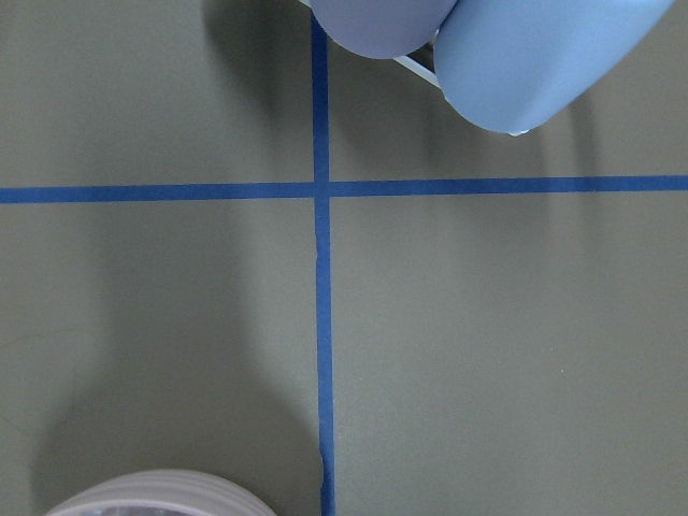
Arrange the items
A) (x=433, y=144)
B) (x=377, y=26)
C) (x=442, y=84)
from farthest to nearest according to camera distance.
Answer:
(x=433, y=144), (x=442, y=84), (x=377, y=26)

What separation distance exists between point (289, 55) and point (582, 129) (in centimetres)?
19.7

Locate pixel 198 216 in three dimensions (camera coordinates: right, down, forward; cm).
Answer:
(-9.7, -2.6, 32.7)

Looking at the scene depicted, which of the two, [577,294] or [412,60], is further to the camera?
[577,294]

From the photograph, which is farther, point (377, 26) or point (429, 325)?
point (429, 325)

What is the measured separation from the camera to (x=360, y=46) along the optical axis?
9.96 inches

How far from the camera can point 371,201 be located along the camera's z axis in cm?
32.9

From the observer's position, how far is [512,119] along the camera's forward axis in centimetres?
24.3

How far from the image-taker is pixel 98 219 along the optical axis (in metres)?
0.33

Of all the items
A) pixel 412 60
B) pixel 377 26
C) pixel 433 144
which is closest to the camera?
pixel 377 26

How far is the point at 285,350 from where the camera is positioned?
0.34m

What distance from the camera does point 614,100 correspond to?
327mm

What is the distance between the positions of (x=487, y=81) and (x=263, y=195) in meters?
0.16

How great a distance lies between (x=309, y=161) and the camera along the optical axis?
325 millimetres

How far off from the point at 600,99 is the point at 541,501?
11.02 inches

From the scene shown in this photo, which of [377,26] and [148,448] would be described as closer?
[377,26]

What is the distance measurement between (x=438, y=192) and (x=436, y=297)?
0.07m

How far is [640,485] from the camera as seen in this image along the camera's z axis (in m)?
0.35

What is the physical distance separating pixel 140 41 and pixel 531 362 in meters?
0.33

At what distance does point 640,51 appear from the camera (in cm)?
32.4

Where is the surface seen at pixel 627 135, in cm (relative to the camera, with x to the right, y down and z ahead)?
(18.7, -8.0, 32.9)

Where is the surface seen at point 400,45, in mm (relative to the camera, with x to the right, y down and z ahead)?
(28, -106, 251)

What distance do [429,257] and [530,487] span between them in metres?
0.18
